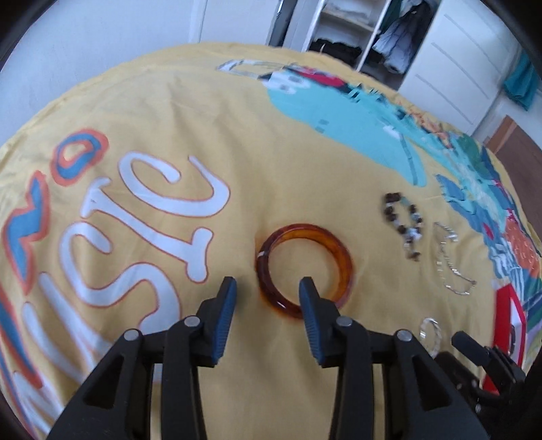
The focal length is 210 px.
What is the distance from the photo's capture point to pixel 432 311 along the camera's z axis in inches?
5.78

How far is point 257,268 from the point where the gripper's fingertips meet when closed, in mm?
12

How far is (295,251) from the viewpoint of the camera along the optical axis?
0.494 ft

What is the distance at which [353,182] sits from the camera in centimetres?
20.7

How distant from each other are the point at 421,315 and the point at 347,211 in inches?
4.95

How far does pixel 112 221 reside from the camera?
0.121m

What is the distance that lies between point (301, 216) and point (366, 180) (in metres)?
0.108

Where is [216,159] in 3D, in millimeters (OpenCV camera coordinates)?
(-47, -62, 177)

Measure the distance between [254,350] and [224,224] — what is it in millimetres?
86

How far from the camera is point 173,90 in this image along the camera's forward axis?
235mm

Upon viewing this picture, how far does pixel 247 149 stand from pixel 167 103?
0.452ft

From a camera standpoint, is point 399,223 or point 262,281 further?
point 399,223

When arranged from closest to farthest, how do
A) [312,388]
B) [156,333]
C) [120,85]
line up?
[156,333], [312,388], [120,85]

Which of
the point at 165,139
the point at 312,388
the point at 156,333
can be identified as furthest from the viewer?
the point at 165,139

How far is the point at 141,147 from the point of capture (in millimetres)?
164

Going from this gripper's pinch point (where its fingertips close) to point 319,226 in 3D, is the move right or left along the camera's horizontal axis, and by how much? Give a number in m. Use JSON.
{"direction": "right", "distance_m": 0.042}

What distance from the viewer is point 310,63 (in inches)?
21.91

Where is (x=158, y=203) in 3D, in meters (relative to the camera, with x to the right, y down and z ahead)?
(-0.083, -0.019, 0.140)

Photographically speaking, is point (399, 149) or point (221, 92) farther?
point (399, 149)

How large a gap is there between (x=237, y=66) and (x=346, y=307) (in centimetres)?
51.2

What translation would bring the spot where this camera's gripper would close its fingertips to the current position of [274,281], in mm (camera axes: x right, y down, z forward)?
(4, 0, 3)

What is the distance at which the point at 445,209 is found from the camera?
248mm

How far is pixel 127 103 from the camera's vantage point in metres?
0.205

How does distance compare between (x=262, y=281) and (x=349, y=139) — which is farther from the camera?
(x=349, y=139)

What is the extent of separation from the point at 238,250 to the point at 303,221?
59 mm

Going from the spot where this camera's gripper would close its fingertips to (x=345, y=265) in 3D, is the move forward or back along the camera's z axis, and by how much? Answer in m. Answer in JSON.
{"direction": "forward", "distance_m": 0.021}

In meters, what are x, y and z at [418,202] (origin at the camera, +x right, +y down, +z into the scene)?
(0.204, -0.035, 0.228)
